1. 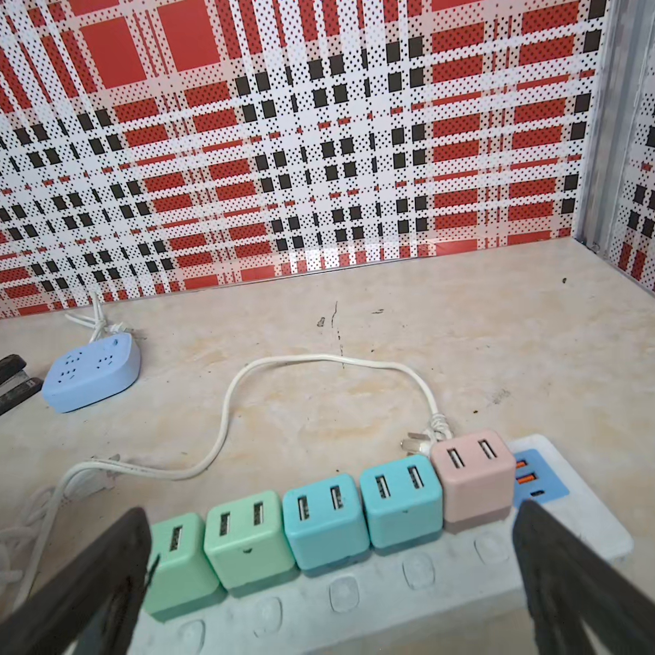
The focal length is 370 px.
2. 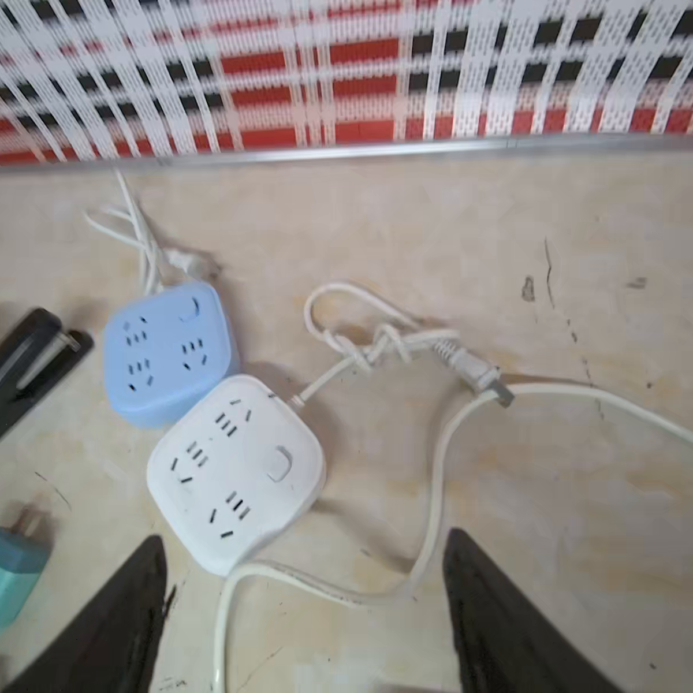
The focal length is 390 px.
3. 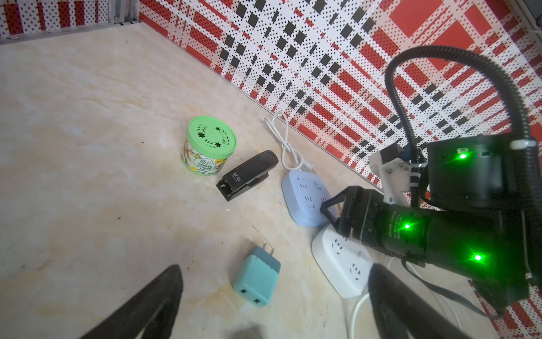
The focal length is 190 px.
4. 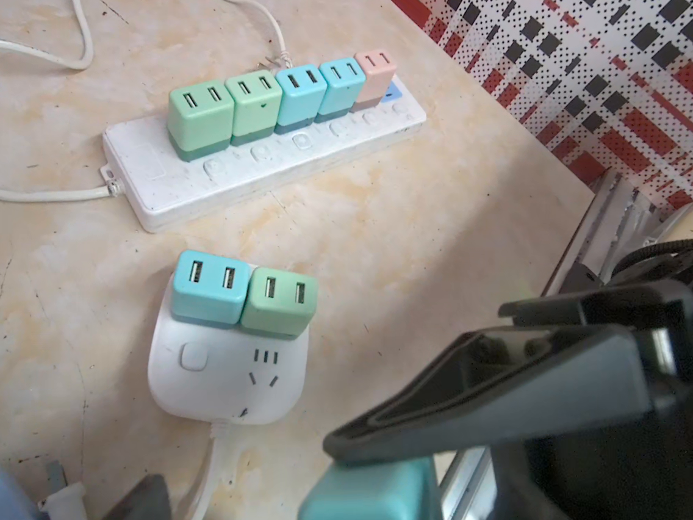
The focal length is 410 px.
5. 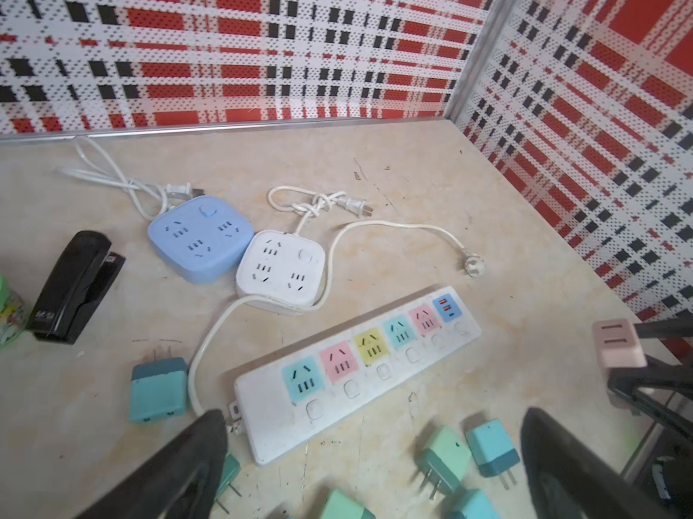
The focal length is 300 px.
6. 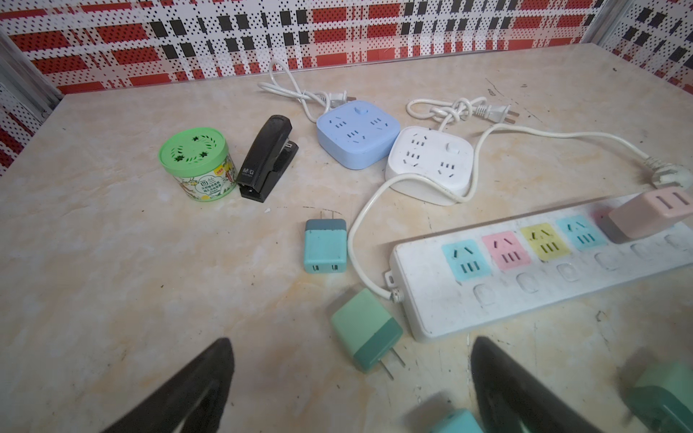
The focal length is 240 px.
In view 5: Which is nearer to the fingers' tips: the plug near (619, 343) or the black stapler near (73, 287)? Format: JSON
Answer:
{"result": "plug"}
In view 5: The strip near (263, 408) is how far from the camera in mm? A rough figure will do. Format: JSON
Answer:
{"result_mm": 285}
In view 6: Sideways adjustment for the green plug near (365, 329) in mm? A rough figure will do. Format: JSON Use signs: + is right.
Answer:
{"right_mm": 12}
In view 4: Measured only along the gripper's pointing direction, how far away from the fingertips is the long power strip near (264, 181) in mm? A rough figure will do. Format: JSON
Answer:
{"result_mm": 273}
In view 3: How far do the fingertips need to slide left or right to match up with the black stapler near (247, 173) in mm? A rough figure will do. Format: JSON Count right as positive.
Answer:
{"right_mm": -36}
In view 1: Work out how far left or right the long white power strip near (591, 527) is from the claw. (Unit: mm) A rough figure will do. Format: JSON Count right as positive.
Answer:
{"right_mm": 147}
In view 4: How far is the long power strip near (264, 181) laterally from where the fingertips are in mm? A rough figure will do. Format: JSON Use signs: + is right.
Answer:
{"right_mm": -52}
